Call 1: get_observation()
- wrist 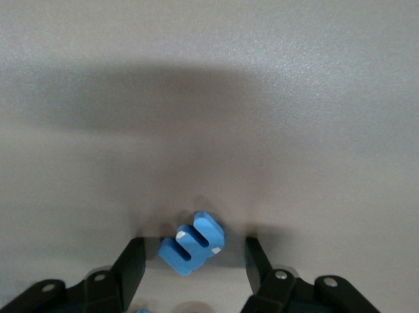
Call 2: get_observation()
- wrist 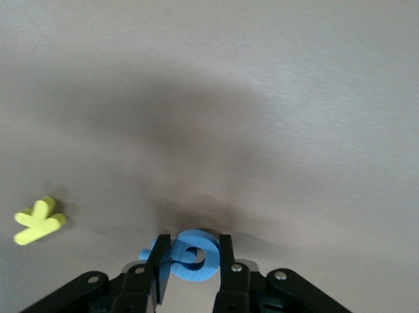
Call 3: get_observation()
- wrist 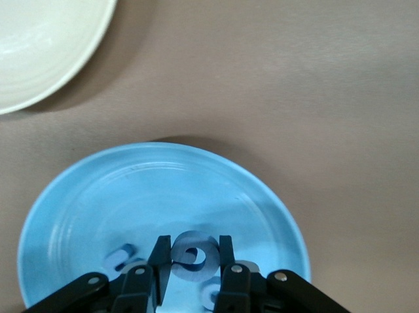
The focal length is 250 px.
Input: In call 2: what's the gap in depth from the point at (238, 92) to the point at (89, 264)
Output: approx. 2.9 cm
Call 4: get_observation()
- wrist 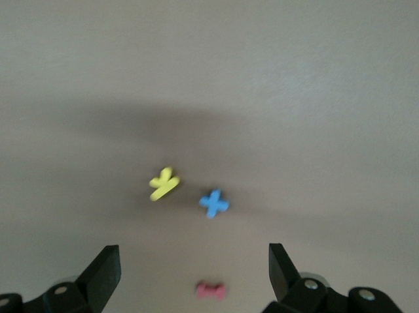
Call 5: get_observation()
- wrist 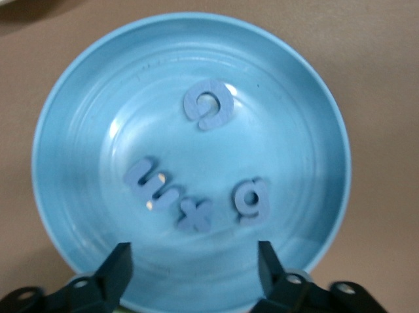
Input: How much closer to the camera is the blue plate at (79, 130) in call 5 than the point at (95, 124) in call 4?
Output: 9.8 cm
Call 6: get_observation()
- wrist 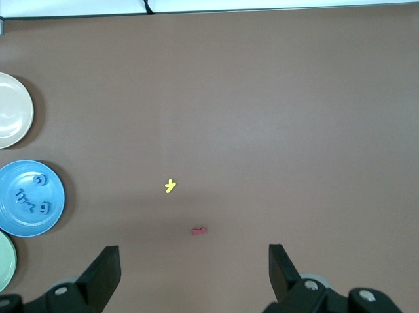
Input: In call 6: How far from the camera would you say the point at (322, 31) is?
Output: approx. 65.8 cm
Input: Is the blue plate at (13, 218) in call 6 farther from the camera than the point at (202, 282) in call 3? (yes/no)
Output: yes
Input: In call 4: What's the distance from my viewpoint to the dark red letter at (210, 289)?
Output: approx. 29.4 cm
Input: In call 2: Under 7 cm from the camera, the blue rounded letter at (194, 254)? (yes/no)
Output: no
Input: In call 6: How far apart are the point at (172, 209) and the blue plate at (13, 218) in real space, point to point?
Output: approx. 41.7 cm
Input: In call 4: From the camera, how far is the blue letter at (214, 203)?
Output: approx. 26.7 cm
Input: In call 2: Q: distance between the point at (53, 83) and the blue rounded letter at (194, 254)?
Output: approx. 13.3 cm
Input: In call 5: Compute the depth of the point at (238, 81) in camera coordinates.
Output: approx. 16.6 cm
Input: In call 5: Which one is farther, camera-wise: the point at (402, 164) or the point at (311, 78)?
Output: the point at (402, 164)
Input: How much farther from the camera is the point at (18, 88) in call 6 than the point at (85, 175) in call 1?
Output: 50.8 cm
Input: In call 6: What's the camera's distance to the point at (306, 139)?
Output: approx. 66.0 cm
